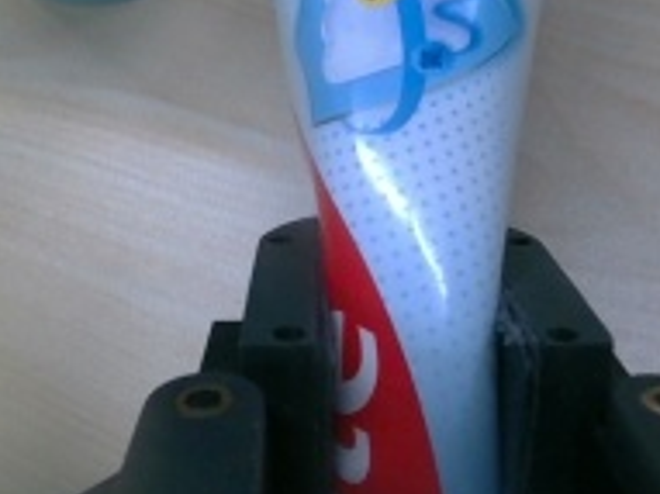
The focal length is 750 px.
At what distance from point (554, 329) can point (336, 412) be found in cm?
2.5

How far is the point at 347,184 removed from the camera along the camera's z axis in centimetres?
8.1

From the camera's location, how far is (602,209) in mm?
144

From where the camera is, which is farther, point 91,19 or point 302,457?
point 91,19

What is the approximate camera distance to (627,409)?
0.232 feet

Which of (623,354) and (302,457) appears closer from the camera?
(302,457)

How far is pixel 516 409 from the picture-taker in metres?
0.079

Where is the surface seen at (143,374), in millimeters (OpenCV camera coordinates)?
(-38, 26, 155)

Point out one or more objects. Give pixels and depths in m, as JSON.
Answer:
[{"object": "tube", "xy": [409, 171], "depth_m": 0.079}]

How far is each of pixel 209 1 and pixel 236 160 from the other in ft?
0.147

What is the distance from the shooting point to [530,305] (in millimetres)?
82

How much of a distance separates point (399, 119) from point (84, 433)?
107 millimetres

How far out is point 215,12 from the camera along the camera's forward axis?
18.1 cm

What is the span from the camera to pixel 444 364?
8.1 cm

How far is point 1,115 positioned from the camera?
0.186 metres

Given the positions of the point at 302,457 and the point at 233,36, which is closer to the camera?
the point at 302,457

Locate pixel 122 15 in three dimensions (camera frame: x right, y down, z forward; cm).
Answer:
(-5.2, -5.8, 18.7)
